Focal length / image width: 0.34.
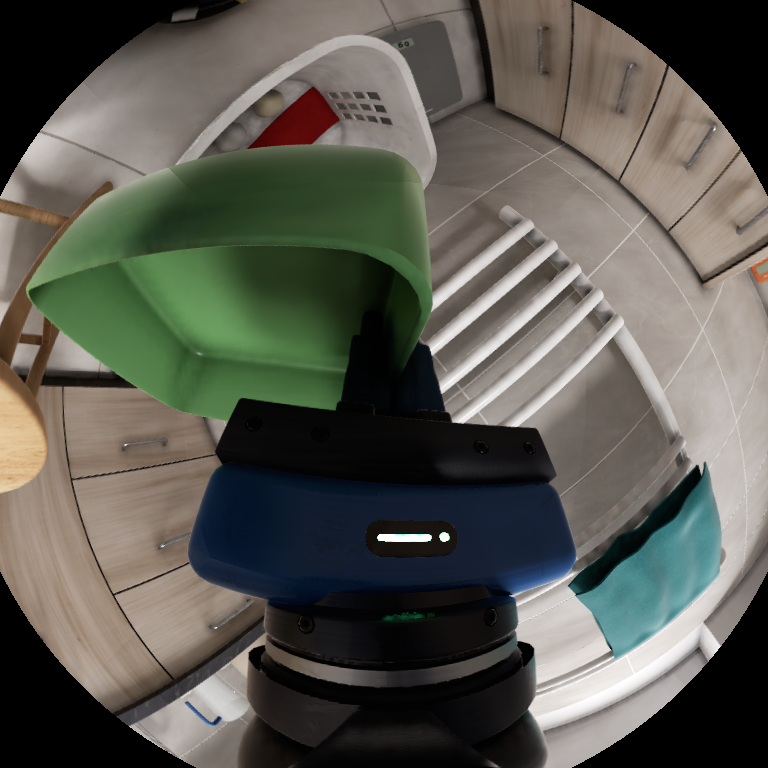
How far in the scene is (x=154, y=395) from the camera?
0.16 meters

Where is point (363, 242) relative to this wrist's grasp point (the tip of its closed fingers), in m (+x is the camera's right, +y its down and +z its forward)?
(-0.005, 0.004, -0.109)

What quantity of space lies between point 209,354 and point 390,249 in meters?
0.26

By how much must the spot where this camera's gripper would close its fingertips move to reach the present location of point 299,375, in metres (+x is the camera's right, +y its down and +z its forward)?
(-0.082, 0.022, 0.086)

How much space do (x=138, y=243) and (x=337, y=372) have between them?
0.21 meters

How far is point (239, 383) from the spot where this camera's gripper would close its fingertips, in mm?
162

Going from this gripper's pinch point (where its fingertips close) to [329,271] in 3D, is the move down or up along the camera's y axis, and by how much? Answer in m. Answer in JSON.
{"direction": "up", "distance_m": 0.032}

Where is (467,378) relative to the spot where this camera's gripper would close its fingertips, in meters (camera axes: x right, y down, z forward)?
(0.155, 0.020, 0.313)

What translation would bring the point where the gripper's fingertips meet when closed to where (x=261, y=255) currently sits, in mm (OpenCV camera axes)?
(-68, -40, -33)

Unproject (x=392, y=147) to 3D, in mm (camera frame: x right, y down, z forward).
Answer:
(18, -509, 389)

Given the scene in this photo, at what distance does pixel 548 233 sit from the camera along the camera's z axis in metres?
0.40

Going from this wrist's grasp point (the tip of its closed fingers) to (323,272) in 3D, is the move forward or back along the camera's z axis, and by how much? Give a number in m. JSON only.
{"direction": "back", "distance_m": 0.019}

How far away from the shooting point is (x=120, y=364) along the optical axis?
4.67 inches

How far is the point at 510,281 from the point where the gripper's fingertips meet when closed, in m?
0.30

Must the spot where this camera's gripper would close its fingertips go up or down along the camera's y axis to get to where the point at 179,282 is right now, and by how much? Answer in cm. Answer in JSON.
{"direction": "up", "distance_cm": 4.1}

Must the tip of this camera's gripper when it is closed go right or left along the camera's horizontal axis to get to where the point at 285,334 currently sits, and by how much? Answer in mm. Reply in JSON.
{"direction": "left", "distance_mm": 80}

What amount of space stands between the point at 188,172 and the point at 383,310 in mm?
131

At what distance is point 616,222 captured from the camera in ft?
1.10

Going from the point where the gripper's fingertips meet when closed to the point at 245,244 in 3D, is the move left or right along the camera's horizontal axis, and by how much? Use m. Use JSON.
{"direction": "left", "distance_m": 0.028}

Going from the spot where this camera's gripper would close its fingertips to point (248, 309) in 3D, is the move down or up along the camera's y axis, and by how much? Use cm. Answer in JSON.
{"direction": "up", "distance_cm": 2.4}
